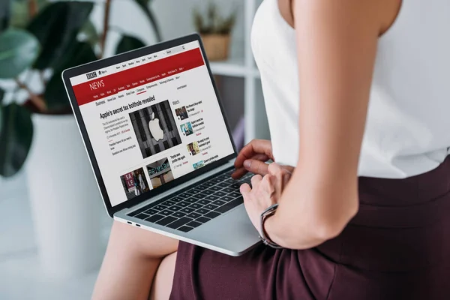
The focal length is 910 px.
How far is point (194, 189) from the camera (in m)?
1.305
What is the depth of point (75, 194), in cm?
186.3
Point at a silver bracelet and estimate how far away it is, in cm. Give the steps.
Pixel: (262, 233)
Edge pixels: (268, 207), (268, 245)
Apparent size = 245 − 207 = 38 px
True size ≈ 4.4 cm
Distance from the camera = focal length × true size ÷ apparent size = 910 × 4.4 ÷ 38 = 105.4 cm
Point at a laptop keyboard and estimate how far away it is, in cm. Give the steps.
Pixel: (196, 203)
Edge pixels: (130, 215), (250, 179)
Apparent size = √((250 − 130)² + (215 − 179)²) = 125 px
True size ≈ 17.1 cm
Distance from the camera = focal length × true size ÷ apparent size = 910 × 17.1 ÷ 125 = 124.5 cm
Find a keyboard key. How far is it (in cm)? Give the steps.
Pixel: (230, 205)
Edge pixels: (215, 211), (243, 199)
Apparent size = √((243 − 215)² + (211 − 199)²) = 30 px
True size ≈ 4.1 cm
Distance from the camera = focal length × true size ÷ apparent size = 910 × 4.1 ÷ 30 = 124.4 cm
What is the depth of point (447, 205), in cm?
105.2
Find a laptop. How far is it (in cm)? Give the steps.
Pixel: (163, 145)
Edge pixels: (113, 56), (229, 254)
Apparent size = √((229 − 113)² + (254 − 56)²) = 229 px
True size ≈ 32.0 cm
Distance from the camera = focal length × true size ÷ apparent size = 910 × 32.0 ÷ 229 = 127.2 cm
